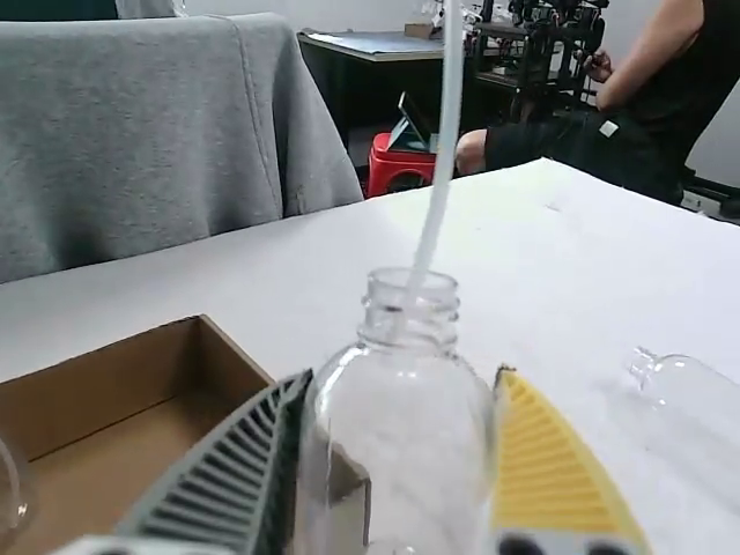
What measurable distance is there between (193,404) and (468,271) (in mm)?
262

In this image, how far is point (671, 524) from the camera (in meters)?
0.256

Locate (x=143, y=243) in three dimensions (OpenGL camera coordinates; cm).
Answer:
(-20.9, 3.3, -48.2)

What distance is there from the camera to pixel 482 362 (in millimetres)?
362

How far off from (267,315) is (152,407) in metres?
0.117

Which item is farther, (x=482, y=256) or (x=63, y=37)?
(x=482, y=256)

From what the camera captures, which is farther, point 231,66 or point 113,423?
point 231,66

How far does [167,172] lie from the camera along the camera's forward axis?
0.462 m

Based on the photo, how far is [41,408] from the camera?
0.274 metres

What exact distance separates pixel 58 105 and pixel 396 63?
1.848 metres

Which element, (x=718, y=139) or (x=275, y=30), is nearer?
(x=275, y=30)

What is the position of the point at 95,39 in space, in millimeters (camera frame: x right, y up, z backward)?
(-197, 171, -373)

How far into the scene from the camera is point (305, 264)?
0.480m

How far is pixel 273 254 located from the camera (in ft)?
1.636

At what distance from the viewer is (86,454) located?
0.295 m

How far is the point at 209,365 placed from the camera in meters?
0.328

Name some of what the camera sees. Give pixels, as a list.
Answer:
- clear plastic bottle (399,417)

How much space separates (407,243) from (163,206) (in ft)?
0.755
